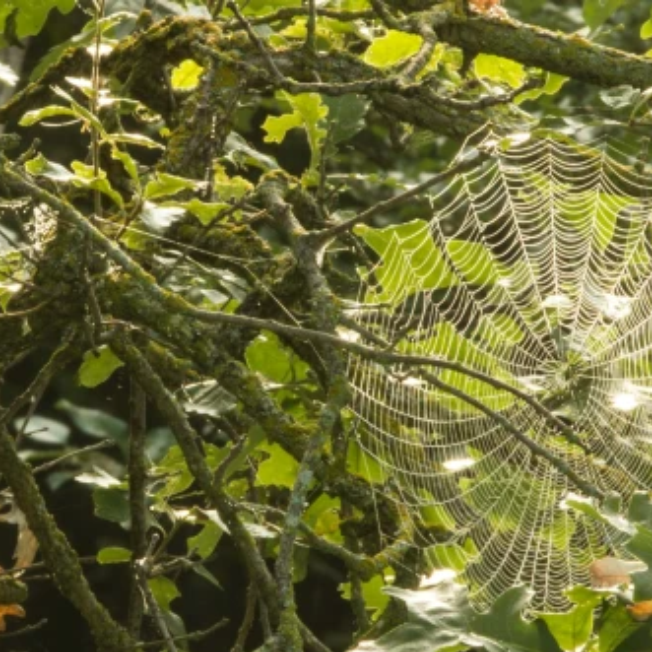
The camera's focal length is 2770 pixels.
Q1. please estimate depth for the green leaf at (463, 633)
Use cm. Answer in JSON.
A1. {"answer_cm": 124}

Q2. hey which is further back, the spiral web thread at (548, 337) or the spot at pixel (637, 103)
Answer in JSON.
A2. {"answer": "spiral web thread at (548, 337)"}

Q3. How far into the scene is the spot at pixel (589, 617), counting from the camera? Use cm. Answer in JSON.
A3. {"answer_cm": 130}

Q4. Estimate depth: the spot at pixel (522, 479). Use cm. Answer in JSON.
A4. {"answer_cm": 166}

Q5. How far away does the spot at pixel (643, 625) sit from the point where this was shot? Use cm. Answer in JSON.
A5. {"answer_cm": 127}

